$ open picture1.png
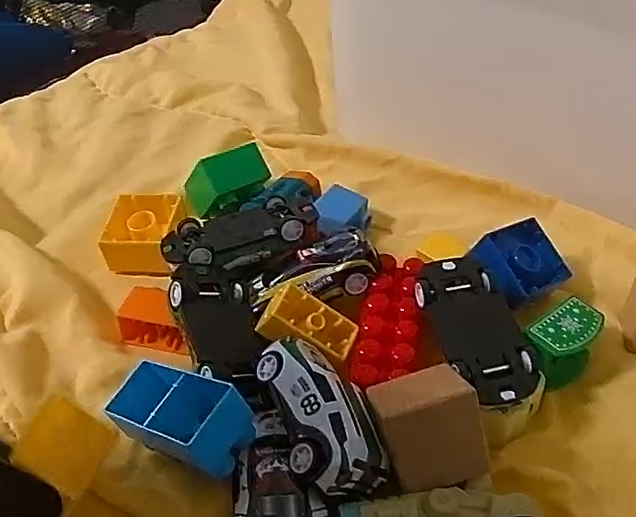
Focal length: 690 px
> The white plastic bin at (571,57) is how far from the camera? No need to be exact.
275 mm
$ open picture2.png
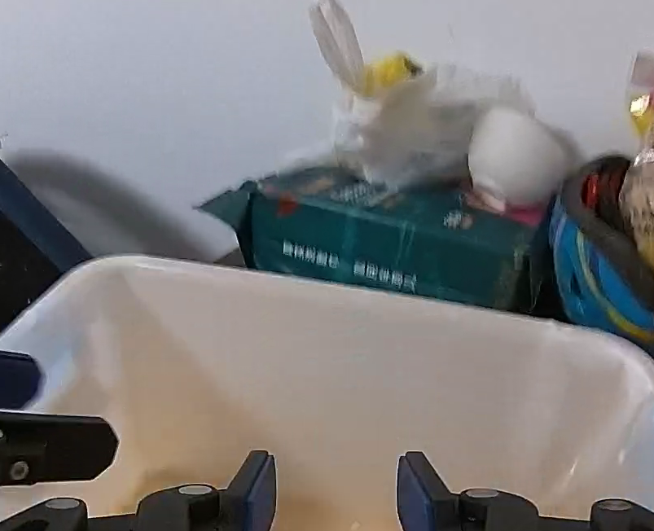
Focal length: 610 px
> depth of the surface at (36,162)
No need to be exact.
984 mm
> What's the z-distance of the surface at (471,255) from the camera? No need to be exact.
466 mm
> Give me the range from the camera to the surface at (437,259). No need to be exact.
479 mm
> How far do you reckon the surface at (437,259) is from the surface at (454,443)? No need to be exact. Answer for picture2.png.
230 mm
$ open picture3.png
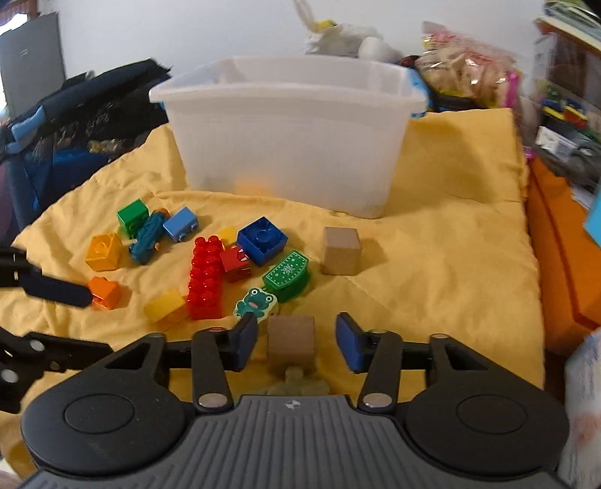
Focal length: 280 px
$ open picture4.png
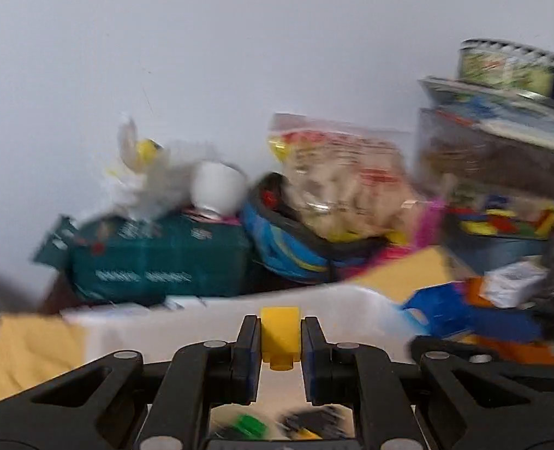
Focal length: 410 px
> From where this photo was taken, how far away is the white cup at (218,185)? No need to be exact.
595 mm
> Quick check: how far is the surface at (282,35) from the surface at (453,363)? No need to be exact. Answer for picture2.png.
538 mm
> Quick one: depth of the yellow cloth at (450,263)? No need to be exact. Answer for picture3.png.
219 mm
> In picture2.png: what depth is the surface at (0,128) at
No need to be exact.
1002 mm
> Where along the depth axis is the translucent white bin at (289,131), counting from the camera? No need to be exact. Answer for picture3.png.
224 mm
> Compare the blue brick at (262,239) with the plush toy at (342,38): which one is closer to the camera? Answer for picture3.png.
the blue brick
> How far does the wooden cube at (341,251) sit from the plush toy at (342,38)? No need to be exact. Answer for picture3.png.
558 mm
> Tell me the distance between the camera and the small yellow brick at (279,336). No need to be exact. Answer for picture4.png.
133 mm
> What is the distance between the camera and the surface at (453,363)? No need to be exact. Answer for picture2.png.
251 mm
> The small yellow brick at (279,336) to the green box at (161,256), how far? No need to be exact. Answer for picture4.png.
432 mm
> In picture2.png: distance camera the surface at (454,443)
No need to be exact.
268 mm
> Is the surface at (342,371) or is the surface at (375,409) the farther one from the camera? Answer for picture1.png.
the surface at (342,371)
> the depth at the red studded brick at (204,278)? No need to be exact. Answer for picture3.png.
199 mm
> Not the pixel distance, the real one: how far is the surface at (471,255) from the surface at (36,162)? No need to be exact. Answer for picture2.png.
834 mm
